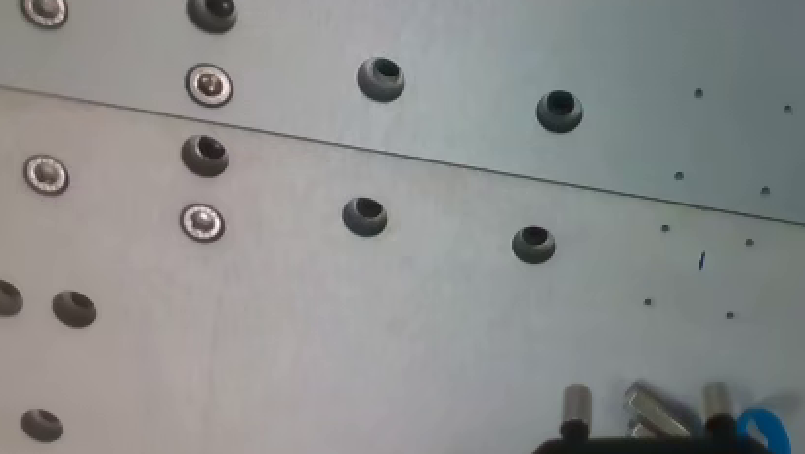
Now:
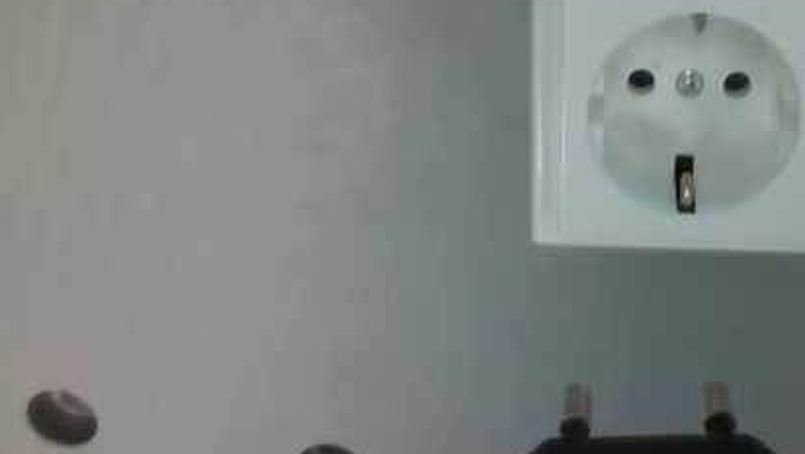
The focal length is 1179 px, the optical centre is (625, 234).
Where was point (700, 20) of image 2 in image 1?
out of view
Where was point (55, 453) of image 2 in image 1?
[374, 109]
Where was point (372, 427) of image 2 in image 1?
[589, 76]
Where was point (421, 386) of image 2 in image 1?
[623, 41]
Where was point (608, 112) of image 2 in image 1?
out of view
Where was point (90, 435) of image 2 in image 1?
[399, 93]
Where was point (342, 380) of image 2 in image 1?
[570, 40]
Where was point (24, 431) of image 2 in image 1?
[353, 93]
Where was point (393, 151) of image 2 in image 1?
out of view
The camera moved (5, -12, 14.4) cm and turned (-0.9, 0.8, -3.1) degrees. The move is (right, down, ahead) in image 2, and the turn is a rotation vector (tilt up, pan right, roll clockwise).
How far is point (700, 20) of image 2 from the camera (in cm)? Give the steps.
In image 1: out of view, so can't triangulate
Estimated depth ≈ 21.2 cm
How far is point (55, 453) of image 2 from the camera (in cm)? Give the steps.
In image 1: (374, 109)
Lens distortion: small
With the camera's turn undone = (374, 109) rotated by (0.9, -0.8, 3.1) degrees = (364, 76)
Shift in y = 76 - 453 = -377 px
Pixels from centre = 76 - 234 = -158 px
Depth = (focal length * move down - pixels from centre * move ahead) / shift = (1179 * (-12) - (-158) * 14.4) / (-377) = (-14148 - (-2275.2)) / (-377) = -11872.8 / (-377) = 31.5 cm
